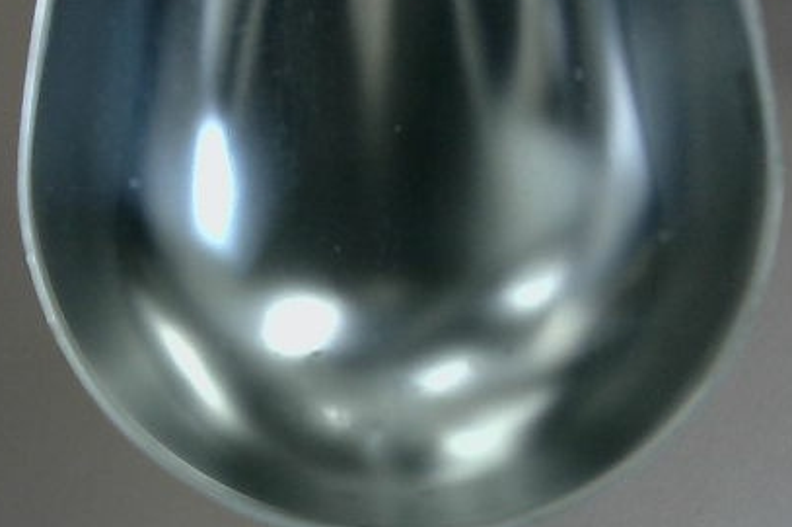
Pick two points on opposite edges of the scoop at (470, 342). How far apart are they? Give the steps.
Actual size ~ 9.2 cm
Edges: (59, 342), (724, 342)
Apparent size = 724 - 59 = 665 px
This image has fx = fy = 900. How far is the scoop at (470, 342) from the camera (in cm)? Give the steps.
Distance = focal length * actual size / apparent size = 900 * 9.2 / 665 = 12.5 cm
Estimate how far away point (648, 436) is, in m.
0.124
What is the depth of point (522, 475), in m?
0.121
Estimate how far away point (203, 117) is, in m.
0.130
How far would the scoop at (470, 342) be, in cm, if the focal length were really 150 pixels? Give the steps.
Distance = focal length * actual size / apparent size = 150 * 9.2 / 665 = 2.1 cm
